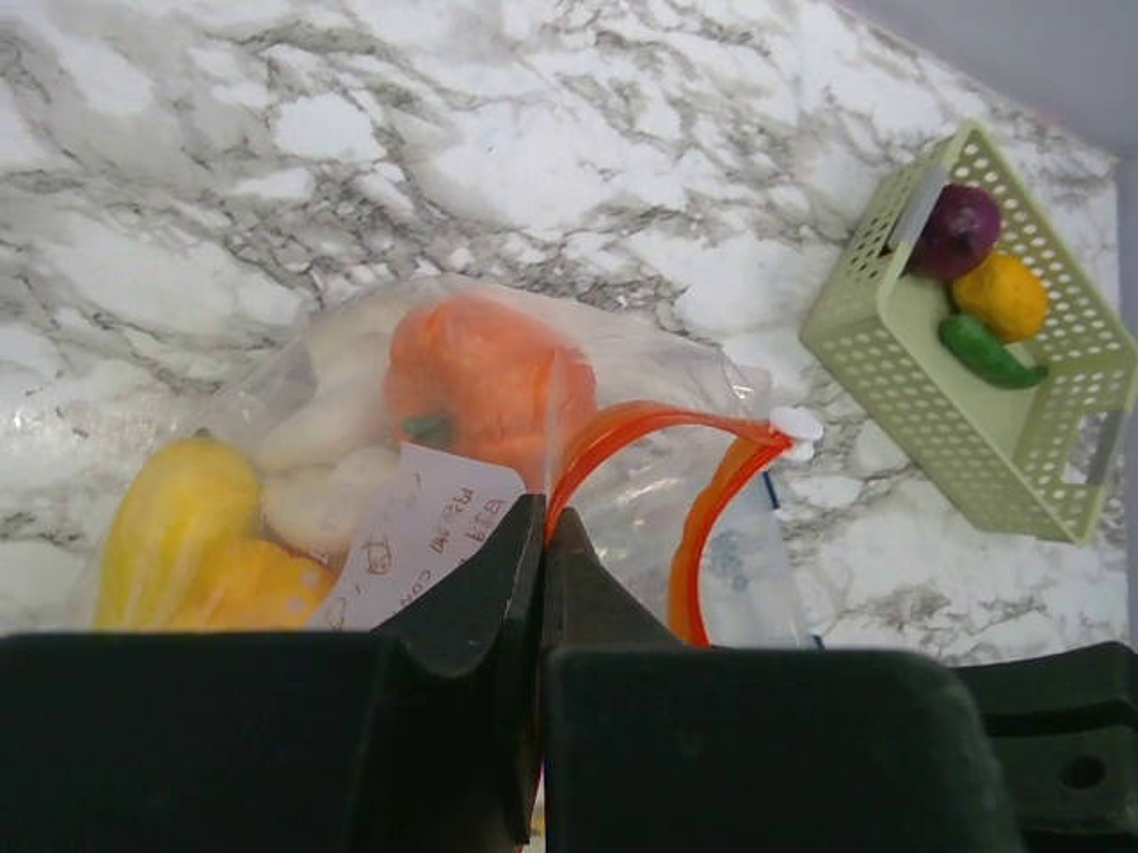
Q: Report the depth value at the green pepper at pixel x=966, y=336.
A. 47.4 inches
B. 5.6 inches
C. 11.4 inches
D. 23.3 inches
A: D
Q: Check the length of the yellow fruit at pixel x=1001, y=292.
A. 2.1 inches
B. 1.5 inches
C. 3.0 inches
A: C
